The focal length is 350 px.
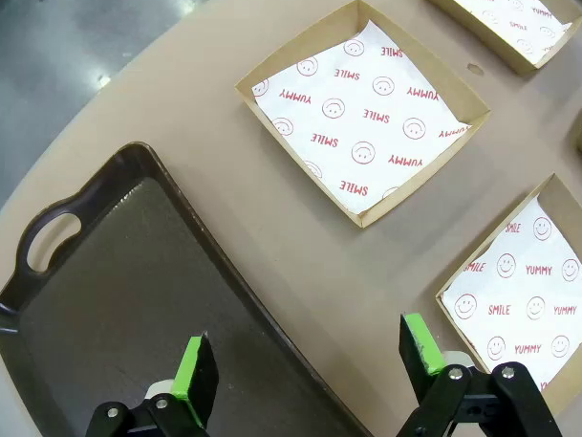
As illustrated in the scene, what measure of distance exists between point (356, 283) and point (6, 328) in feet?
1.22

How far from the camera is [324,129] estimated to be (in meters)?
0.26

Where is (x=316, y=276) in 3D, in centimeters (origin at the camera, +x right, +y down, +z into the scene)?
(1.8, 4.2, 24.4)

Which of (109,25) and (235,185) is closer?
(235,185)

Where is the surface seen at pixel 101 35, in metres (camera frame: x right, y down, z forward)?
(-0.712, -0.685, 1.035)

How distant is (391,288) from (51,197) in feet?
1.08

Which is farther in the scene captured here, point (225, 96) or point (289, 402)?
point (225, 96)

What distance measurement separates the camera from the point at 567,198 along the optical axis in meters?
0.21

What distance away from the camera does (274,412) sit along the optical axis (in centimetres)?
22.9

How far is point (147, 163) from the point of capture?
0.27 meters

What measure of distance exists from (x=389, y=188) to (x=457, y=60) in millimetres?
136

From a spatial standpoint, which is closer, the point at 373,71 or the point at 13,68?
the point at 373,71

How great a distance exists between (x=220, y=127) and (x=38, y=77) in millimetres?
1358

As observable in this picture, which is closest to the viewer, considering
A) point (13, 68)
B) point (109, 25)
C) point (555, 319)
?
point (555, 319)

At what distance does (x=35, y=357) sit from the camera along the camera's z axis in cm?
26.9

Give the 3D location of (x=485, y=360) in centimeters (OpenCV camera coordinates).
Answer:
(14.5, 10.6, 21.4)

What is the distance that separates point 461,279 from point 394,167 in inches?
3.80

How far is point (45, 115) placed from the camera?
3.322 feet

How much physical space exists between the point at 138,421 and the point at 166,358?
0.573 feet

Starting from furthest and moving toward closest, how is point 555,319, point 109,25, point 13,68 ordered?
point 13,68 → point 109,25 → point 555,319

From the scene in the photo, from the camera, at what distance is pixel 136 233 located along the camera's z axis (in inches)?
10.54

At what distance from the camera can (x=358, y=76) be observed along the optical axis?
263 millimetres

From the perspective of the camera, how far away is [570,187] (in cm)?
22.3
